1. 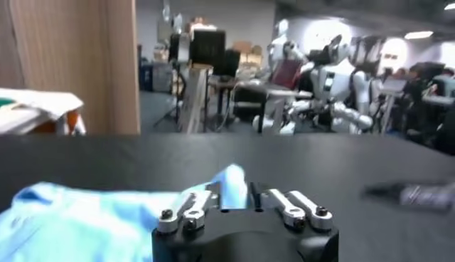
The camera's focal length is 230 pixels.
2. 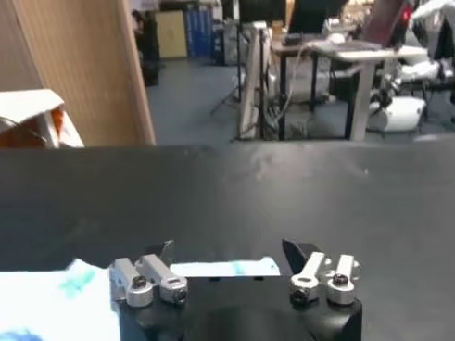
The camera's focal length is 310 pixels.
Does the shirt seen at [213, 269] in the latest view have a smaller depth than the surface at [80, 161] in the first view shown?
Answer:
yes
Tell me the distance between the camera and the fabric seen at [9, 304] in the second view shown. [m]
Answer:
approximately 0.26m
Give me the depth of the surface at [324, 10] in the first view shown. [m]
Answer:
approximately 6.73m
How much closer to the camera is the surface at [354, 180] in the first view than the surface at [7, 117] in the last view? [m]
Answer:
0.44m
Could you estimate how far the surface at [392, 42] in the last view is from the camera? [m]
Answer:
approximately 1.37m
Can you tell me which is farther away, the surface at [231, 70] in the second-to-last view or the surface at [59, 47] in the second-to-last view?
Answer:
the surface at [231, 70] in the second-to-last view
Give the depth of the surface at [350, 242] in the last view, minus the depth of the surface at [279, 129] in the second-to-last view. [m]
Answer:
-1.61m
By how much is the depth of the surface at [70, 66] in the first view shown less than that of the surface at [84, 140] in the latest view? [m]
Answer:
0.33m
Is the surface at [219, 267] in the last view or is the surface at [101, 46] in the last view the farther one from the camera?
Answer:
the surface at [101, 46] in the last view
